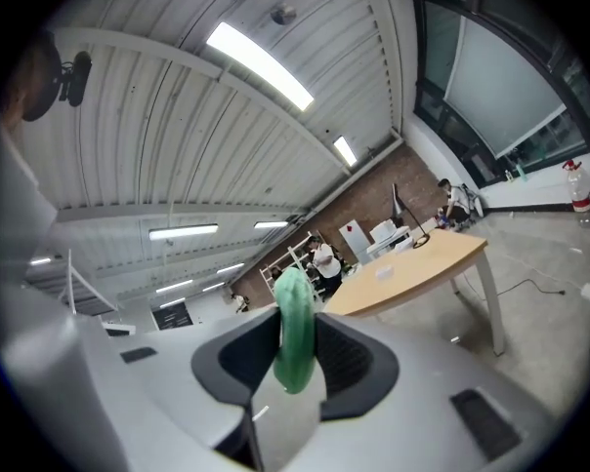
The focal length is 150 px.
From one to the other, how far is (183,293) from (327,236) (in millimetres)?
6182

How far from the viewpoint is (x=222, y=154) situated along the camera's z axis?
5.892ft

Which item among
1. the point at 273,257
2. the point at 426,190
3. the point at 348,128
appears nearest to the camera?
the point at 348,128

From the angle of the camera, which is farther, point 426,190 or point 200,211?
point 426,190

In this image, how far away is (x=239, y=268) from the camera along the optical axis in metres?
5.777

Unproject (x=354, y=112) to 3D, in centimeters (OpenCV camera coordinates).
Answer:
(106.7, -226.6, 212.1)

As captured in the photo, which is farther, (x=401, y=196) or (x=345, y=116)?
(x=401, y=196)

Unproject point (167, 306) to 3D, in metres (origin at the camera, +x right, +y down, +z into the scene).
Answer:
(-5.428, 2.996, 4.795)

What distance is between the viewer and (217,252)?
14.000ft

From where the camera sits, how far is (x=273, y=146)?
2154mm

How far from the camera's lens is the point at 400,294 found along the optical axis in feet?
1.874

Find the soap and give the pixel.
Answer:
(294, 324)

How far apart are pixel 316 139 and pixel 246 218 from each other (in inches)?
100.51

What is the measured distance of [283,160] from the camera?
2.559m

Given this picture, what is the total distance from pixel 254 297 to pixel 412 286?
612.3 cm

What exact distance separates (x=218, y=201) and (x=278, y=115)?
1869 mm

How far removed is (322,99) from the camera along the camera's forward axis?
5.508 ft

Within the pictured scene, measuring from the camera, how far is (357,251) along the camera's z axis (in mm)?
3891
